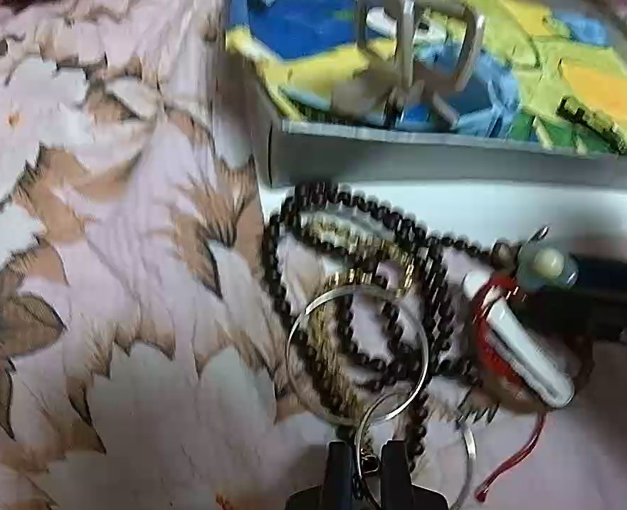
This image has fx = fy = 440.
Query: Depth estimate for the spot at pixel (368, 226), please.
Result: 164 millimetres
Query: Where along the depth axis is the spot at pixel (125, 471), counting from the camera?
Result: 107 millimetres
Query: Seen from the camera, which is farther off, the spot at pixel (606, 409) or the spot at pixel (534, 162)?
Result: the spot at pixel (534, 162)
Query: Less than 100 millimetres from the camera: is that where the spot at pixel (324, 360) is?
Result: no
Query: From where the camera stands, is the spot at pixel (459, 465) or the spot at pixel (56, 54) closer?
Result: the spot at pixel (459, 465)
Query: Could you tell me how far apart the spot at pixel (534, 162) and the spot at pixel (324, 360) really are?
Result: 129 millimetres
Query: How far do you reckon the spot at pixel (368, 226) is from the spot at pixel (56, 54)?
Result: 216 millimetres
